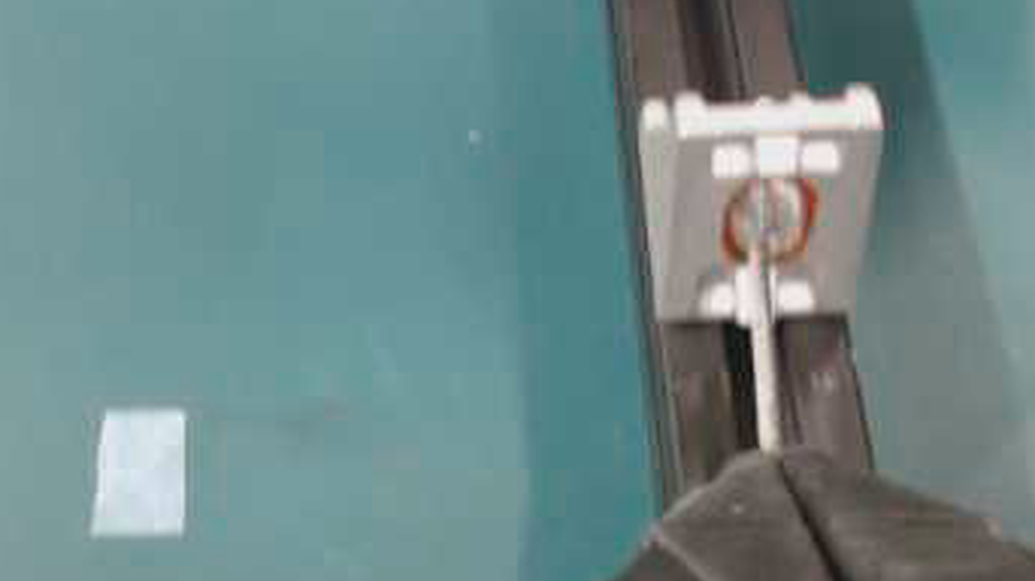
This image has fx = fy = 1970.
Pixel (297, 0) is 0 millimetres above the table.
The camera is 191 millimetres above the table.
